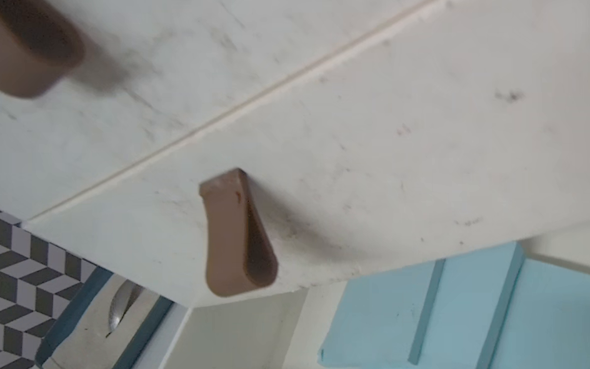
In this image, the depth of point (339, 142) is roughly 11.1cm.
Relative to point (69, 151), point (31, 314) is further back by 47.9cm.
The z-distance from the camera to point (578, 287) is 15.4cm.
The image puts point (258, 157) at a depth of 12.7cm.
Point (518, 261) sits 17.8cm from the camera.
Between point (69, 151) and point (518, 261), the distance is 17.7cm.
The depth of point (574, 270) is 16.2cm.
